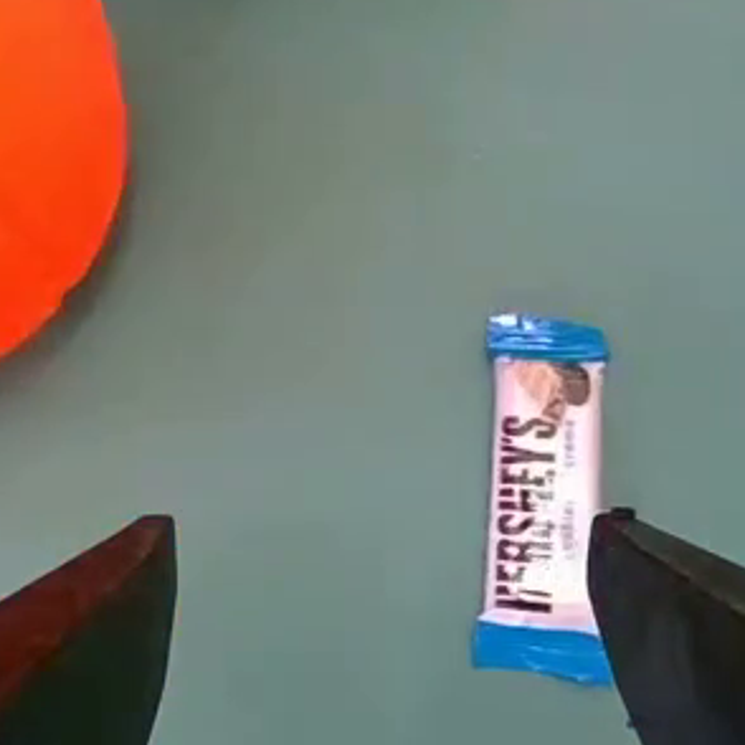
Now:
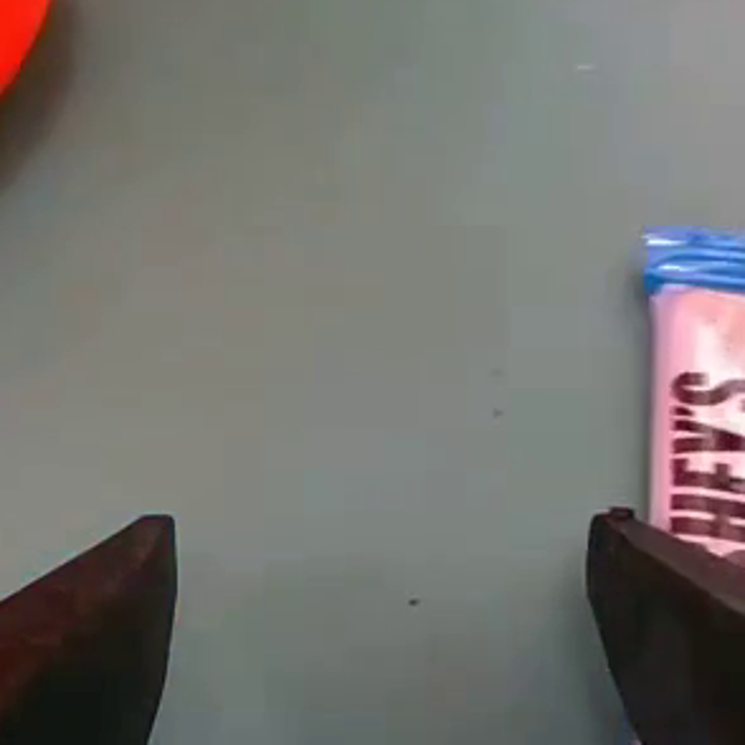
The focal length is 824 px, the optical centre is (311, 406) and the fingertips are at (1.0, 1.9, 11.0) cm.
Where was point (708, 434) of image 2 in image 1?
[518, 453]
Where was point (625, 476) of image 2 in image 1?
[479, 478]
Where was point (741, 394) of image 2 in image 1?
[536, 427]
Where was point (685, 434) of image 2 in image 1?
[507, 454]
